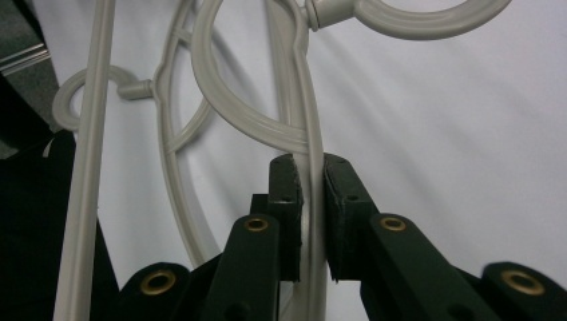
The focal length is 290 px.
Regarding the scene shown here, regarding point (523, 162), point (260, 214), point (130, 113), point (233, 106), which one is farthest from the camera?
point (130, 113)

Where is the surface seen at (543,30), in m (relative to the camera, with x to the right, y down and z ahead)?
(0.219, -0.109, 0.243)

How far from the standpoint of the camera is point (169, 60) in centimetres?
24.4

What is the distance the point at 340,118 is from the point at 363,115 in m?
0.017

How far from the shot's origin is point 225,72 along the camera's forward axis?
24.0 centimetres

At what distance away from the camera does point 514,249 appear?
17.6cm

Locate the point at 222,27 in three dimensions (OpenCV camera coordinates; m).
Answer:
(-0.054, -0.120, 0.261)

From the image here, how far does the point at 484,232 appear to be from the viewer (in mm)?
181

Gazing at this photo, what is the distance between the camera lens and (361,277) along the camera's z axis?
0.255 ft

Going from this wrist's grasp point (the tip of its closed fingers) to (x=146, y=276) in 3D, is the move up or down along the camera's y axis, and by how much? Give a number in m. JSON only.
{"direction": "down", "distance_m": 0.017}

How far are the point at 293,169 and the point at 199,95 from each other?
0.165m

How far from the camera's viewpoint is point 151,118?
8.87 inches

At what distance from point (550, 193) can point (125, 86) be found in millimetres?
313

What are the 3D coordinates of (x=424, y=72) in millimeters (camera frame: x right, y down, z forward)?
(113, -70, 231)

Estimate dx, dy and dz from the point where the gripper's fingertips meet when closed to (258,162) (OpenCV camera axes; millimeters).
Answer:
(-26, -5, 94)

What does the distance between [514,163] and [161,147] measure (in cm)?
24.7

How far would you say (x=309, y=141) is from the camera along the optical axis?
9.9 centimetres

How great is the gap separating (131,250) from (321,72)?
0.189 meters

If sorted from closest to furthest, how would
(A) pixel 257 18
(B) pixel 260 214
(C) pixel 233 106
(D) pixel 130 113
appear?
(B) pixel 260 214, (C) pixel 233 106, (D) pixel 130 113, (A) pixel 257 18

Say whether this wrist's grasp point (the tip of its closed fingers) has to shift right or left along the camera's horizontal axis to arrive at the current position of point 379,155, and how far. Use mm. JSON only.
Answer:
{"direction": "right", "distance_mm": 59}

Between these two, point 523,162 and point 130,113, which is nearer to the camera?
point 523,162

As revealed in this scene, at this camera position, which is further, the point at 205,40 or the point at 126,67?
the point at 126,67

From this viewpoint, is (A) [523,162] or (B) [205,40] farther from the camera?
(A) [523,162]

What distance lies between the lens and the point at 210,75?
0.348ft

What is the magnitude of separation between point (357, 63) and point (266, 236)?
0.681 feet

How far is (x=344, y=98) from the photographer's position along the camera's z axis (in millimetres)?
225

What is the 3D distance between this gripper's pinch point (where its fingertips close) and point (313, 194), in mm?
20
